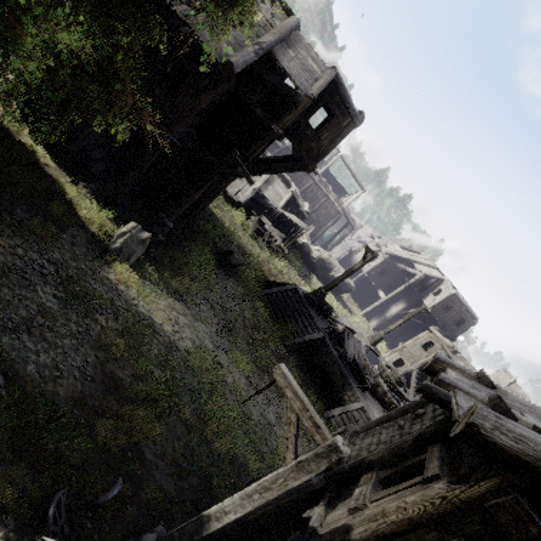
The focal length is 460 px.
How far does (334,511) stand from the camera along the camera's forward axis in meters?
7.75

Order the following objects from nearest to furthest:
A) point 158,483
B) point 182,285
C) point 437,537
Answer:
point 437,537, point 158,483, point 182,285

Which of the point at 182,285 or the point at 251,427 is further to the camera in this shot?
the point at 182,285

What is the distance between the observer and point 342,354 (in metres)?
25.5

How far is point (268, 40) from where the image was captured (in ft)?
56.1

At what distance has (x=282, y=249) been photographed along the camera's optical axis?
3801 cm

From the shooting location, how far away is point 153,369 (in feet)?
40.2

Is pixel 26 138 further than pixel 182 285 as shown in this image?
No

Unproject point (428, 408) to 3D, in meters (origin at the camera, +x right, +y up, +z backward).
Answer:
(3.41, -3.08, -10.41)

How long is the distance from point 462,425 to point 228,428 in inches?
319

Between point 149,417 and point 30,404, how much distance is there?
371cm

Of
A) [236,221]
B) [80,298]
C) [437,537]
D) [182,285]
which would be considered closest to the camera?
[437,537]

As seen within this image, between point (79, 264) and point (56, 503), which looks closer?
point (56, 503)

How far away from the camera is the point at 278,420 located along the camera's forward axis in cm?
1795

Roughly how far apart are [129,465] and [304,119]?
16433 millimetres

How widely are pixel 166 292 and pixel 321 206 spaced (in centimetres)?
3699

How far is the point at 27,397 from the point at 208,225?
1863 cm

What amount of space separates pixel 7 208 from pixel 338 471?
10444mm

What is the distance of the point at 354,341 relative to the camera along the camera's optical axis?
1061 inches

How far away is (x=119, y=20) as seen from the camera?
8585 mm

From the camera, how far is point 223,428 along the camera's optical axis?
12740 mm

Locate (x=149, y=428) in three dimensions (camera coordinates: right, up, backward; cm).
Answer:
(-277, -361, -990)

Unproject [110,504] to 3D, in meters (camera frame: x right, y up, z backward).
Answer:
(-2.88, -4.24, -7.66)
